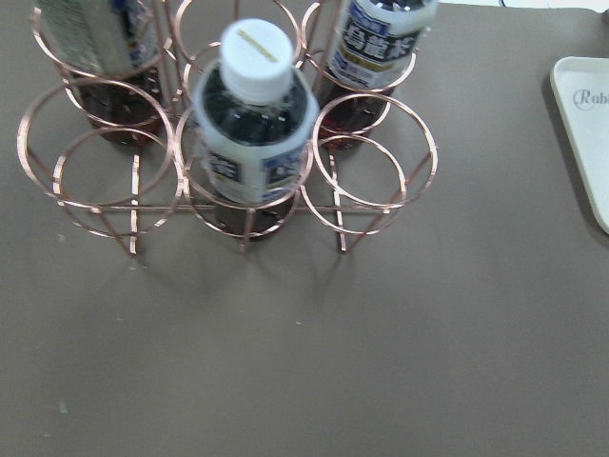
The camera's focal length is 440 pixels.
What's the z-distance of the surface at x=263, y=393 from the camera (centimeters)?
34.7 centimetres

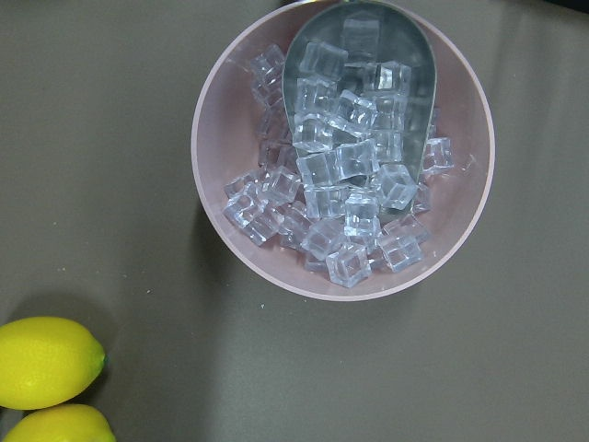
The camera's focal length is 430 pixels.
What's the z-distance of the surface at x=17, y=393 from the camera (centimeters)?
30.3 centimetres

